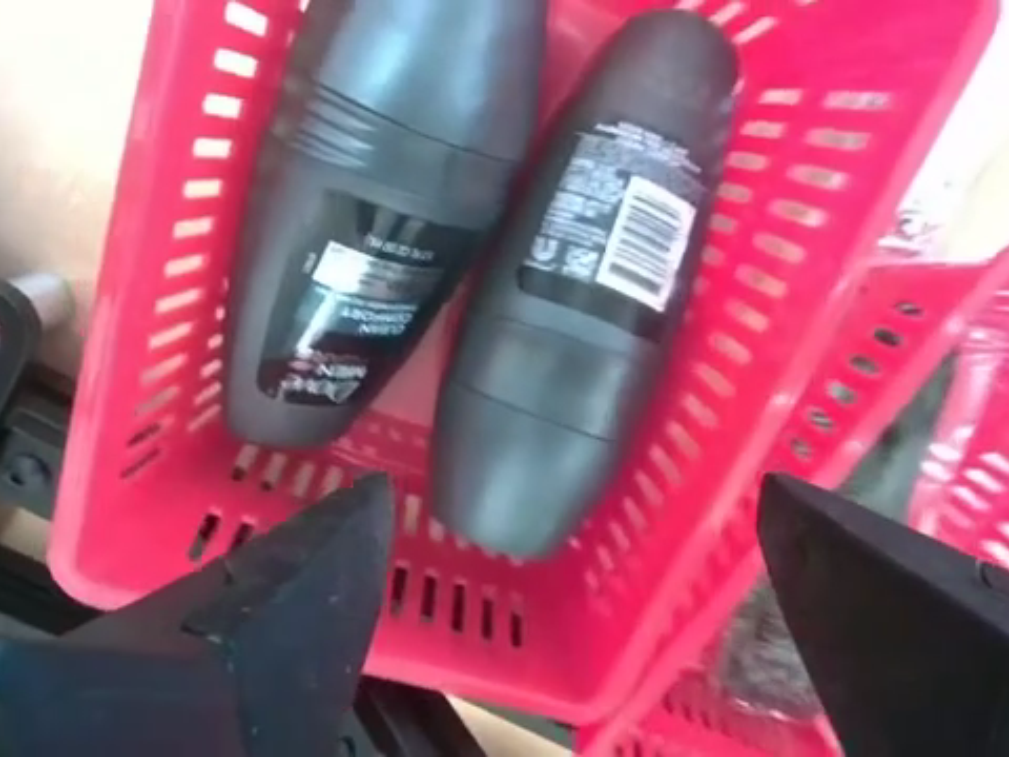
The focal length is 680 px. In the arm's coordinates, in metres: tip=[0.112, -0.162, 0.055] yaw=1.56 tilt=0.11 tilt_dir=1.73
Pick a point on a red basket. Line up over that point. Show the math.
Red basket: pixel (167, 274)
Spot straight below the gripper: (562, 436)
Offset right in the picture: about -0.067 m
Offset up in the picture: about 0.034 m
Picture right, in the arm's axes = (cos(yaw), sin(yaw)) = (cos(1.56), sin(1.56)) = (0.011, 1.000)
Picture up, in the arm's axes = (-sin(yaw), cos(yaw)) = (-1.000, 0.011)
Move = offset right * picture right + offset up * picture up = -0.067 * (0.011, 1.000) + 0.034 * (-1.000, 0.011) = (-0.035, -0.067) m
Target = tip + move = (0.112, -0.162) + (-0.035, -0.067) = (0.077, -0.229) m
Distance to move = sqrt((-0.035)^2 + (-0.067)^2) = 0.076 m
Lined up before moving (within 0.02 m)? 0.076 >= 0.02, so no
